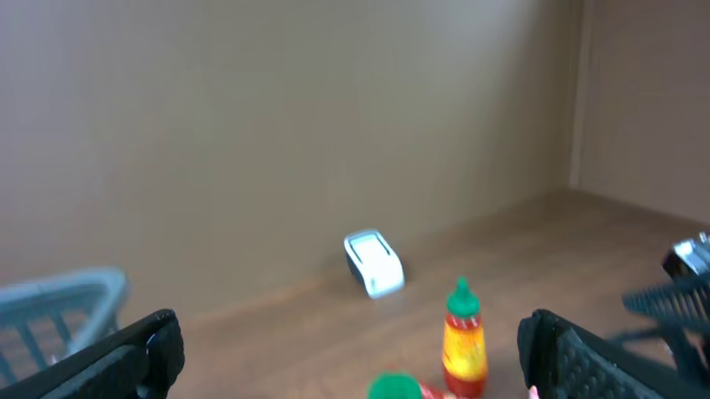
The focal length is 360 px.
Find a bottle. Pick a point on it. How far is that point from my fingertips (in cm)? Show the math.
Where the fingertips would meet: pixel (352, 328), depth: about 9.5 cm
Bottle: pixel (464, 359), depth: about 47.0 cm
Forward = object depth - fingertip depth = 47.0 - 9.5 = 37.5 cm
Right of the fingertips: about 14.3 cm
Down from the fingertips: about 17.5 cm
Straight-line distance = sqrt(forward^2 + right^2 + down^2) = sqrt(37.5^2 + 14.3^2 + 17.5^2) = 43.8 cm
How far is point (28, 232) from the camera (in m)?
0.600
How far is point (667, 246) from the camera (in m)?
0.758
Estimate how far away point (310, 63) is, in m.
0.709
